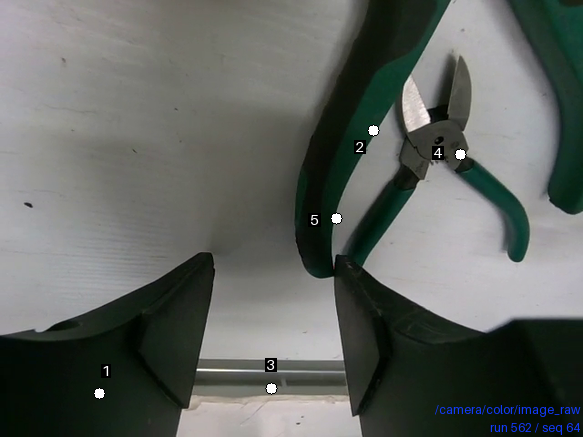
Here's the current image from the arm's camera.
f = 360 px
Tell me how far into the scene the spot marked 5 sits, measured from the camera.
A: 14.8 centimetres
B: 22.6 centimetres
A
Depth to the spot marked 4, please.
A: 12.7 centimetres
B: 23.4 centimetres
A
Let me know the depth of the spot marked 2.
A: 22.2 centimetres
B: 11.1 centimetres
B
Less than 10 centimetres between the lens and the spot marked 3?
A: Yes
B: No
B
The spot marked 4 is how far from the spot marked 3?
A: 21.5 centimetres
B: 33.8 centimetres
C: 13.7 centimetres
A
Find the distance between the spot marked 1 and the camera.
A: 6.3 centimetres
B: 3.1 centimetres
A
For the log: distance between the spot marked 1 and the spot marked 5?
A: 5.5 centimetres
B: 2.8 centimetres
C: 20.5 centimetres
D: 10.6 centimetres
D
